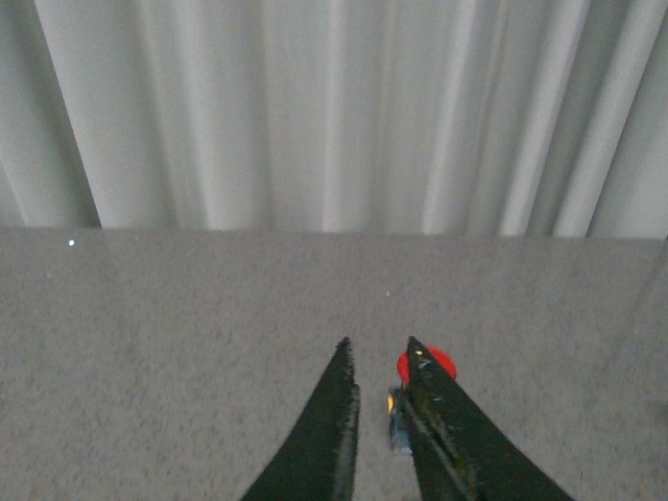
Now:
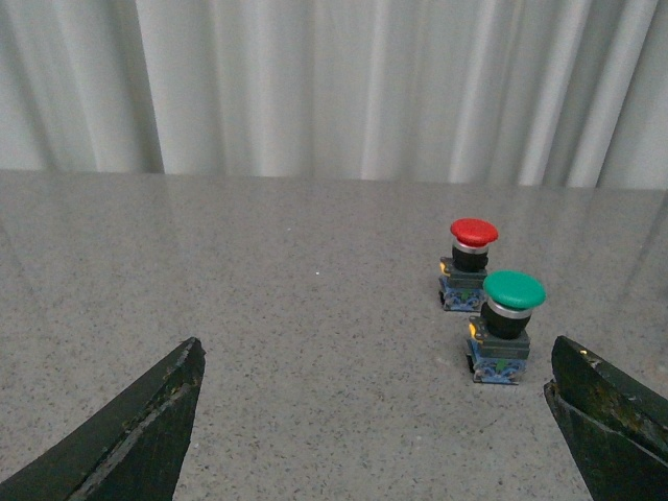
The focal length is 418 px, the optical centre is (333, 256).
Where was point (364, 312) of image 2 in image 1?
hidden
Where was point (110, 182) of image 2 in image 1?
[37, 240]
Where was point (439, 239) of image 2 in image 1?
[402, 327]
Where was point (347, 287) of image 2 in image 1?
[279, 414]
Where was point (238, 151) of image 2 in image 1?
[184, 201]
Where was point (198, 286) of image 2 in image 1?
[99, 416]
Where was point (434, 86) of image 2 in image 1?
[402, 129]
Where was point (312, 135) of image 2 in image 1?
[266, 182]
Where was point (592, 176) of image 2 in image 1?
[582, 226]
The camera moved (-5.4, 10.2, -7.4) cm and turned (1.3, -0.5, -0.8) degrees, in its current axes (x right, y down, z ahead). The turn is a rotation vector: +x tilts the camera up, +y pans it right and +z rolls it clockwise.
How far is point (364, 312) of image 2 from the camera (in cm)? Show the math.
Match in image 1: hidden, so can't triangulate
Estimated depth ≈ 36.4 cm
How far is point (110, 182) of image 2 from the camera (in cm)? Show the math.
Match in image 1: (37, 240)
Lens distortion: small
Corrected for the turn = (37, 240) rotated by (-1.3, 0.5, 0.8) degrees = (43, 245)
Shift in x = 43 − 110 = -67 px
Pixels from centre = 43 − 333 = -290 px
Depth = (focal length × move right − pixels from centre × move ahead) / shift = (418 × (-5.4) − (-290) × (-7.4)) / (-67) = (-2257.2 − 2146) / (-67) = -4403.2 / (-67) = 65.7 cm
